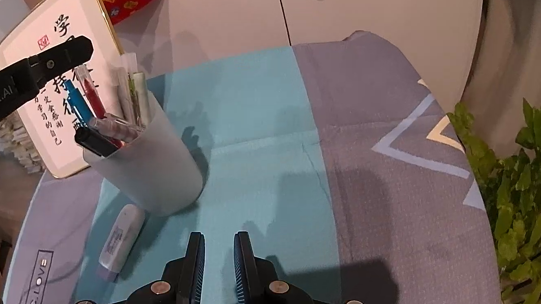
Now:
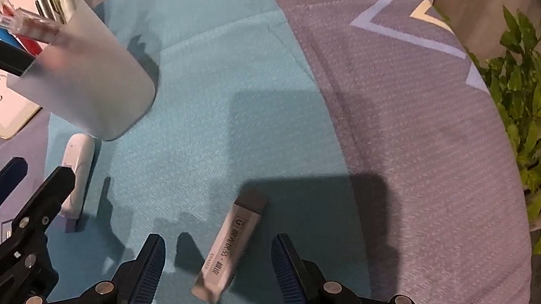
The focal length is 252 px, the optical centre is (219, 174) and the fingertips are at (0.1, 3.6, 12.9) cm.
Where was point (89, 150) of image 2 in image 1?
[139, 221]
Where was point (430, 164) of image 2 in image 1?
[411, 278]
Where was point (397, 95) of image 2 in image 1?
[396, 218]
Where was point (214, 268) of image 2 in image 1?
out of view
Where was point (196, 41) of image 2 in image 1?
[243, 148]
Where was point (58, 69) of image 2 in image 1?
[131, 161]
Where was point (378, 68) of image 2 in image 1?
[385, 193]
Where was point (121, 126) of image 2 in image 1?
[170, 208]
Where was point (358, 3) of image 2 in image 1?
[382, 126]
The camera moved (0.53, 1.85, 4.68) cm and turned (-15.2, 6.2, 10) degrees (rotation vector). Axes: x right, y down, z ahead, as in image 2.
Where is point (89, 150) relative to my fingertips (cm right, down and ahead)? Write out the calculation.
Match in image 1: (139, 221)
Lens distortion: too large to triangulate
Estimated depth ≈ 17.5 cm
Right of the camera ≈ -10.0 cm
Down from the camera ≈ -1.8 cm
From the fingertips = (right, down, depth) - fingertips = (-10.0, -1.8, 17.5) - (0.1, 3.6, 12.9) = (-10.1, -5.4, 4.6) cm
Would closing now pinch that exact spot? no
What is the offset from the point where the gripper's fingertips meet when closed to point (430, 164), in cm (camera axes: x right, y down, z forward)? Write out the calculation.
Match in image 1: (411, 278)
Lens distortion: too large to triangulate
Estimated depth ≈ 11.0 cm
Right of the camera ≈ 12.5 cm
Down from the camera ≈ -0.6 cm
From the fingertips = (right, down, depth) - fingertips = (12.5, -0.6, 11.0) - (0.1, 3.6, 12.9) = (12.4, -4.2, -1.9) cm
Would closing now pinch that exact spot? no
